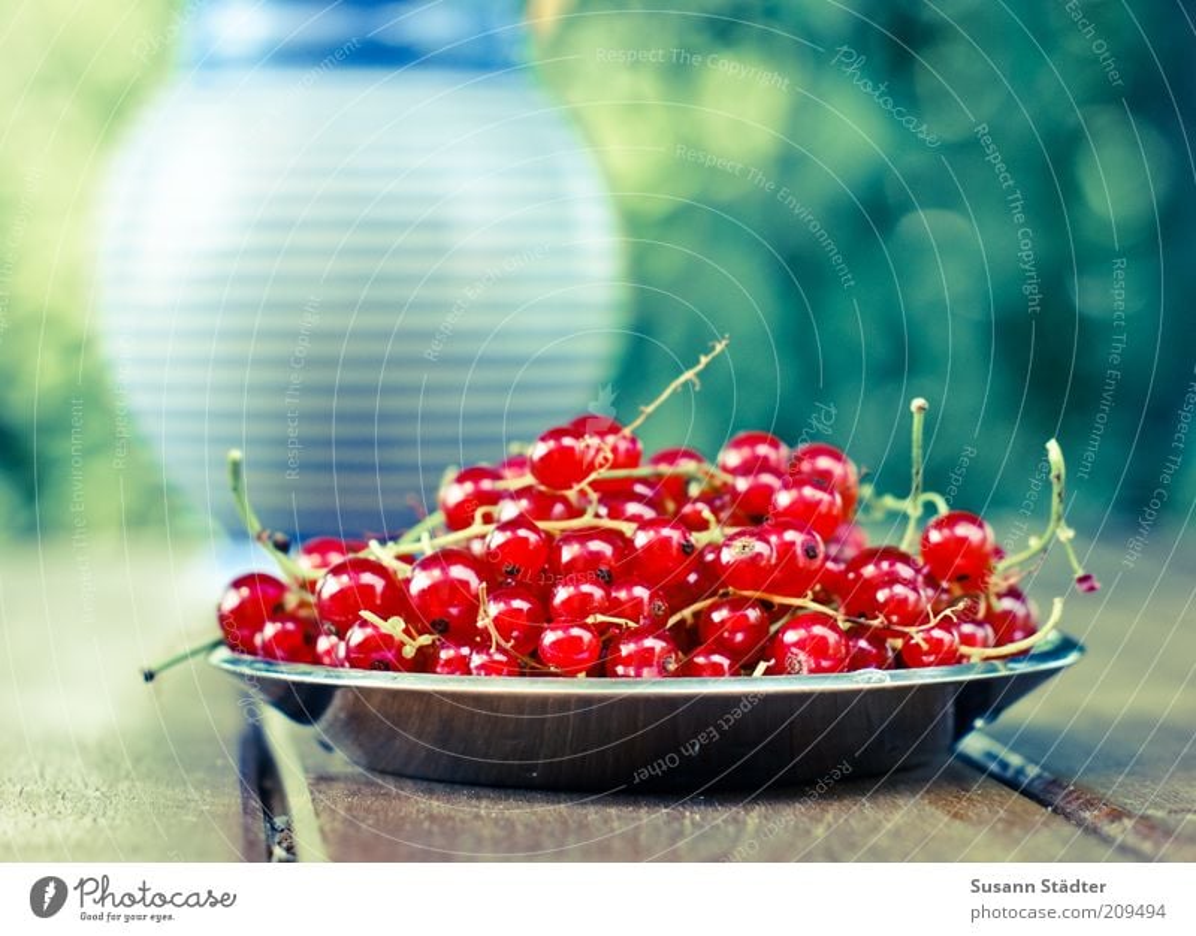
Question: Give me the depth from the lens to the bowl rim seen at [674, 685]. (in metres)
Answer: ~0.307 metres.

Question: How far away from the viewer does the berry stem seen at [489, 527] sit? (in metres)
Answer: ~0.350 metres.

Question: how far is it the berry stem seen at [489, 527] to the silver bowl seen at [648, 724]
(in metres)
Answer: ~0.053 metres.

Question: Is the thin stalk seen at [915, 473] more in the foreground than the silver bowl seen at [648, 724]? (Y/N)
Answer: N.

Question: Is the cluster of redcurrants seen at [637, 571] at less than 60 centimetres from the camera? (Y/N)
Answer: Y.

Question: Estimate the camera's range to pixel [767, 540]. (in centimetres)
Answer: ~33.7 centimetres.

